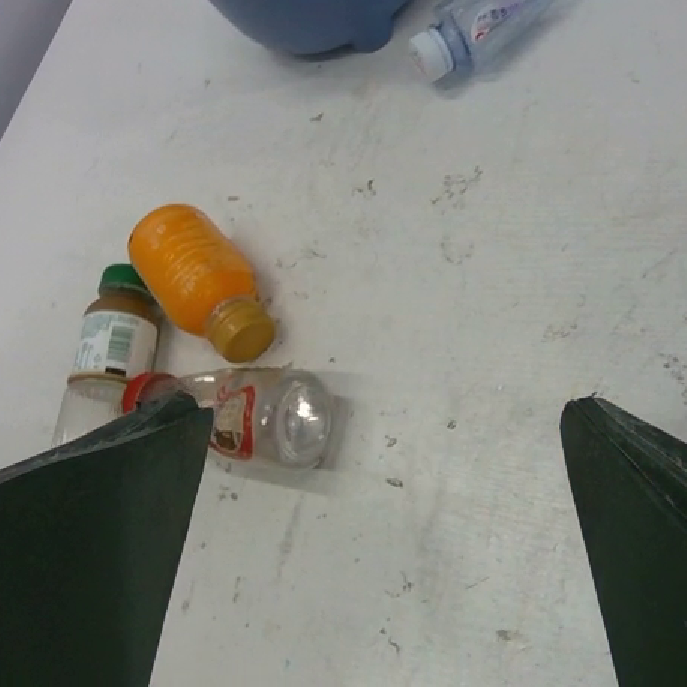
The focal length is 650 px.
The white cap is located 34.7 centimeters from the end effector's fingertips.
From the fingertips, the distance to the orange bottle comes to 30.1 centimeters.
